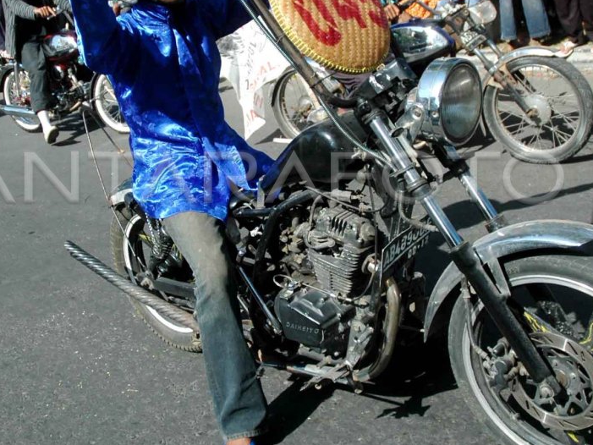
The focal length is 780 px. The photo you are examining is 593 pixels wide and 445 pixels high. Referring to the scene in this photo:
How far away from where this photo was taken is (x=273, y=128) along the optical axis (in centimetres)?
745

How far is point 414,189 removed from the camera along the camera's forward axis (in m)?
2.45

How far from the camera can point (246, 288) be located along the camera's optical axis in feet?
10.2

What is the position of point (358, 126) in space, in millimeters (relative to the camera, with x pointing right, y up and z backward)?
(209, 327, -2647)

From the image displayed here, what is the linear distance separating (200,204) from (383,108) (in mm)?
859

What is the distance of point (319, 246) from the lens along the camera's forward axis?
9.18 feet

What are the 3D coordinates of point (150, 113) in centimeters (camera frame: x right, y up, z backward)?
(-59, 44, -309)

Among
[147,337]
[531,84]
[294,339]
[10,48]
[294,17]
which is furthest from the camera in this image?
[10,48]

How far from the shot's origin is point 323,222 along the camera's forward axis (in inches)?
110

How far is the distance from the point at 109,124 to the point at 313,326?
6.13 m

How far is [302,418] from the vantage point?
125 inches

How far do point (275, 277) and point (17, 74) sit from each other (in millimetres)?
7023

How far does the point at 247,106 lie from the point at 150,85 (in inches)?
162

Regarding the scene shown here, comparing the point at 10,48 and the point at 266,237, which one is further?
the point at 10,48

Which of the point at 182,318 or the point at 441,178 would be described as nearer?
the point at 441,178

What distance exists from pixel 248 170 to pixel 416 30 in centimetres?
199

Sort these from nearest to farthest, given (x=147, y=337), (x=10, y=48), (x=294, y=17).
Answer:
(x=294, y=17), (x=147, y=337), (x=10, y=48)

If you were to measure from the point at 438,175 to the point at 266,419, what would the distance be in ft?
3.71

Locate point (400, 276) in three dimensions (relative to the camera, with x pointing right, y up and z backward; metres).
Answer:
(0.36, -0.19, -2.75)

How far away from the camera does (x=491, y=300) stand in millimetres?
2410

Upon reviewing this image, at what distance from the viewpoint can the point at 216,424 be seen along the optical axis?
323 centimetres

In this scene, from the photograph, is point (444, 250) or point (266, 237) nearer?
point (266, 237)

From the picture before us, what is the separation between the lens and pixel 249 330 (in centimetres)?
319
